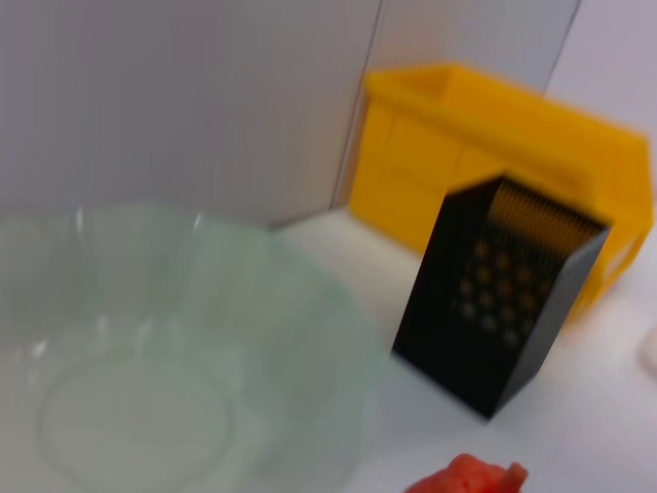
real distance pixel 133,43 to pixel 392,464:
0.255 meters
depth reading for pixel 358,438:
0.252 meters
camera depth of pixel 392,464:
0.319 meters
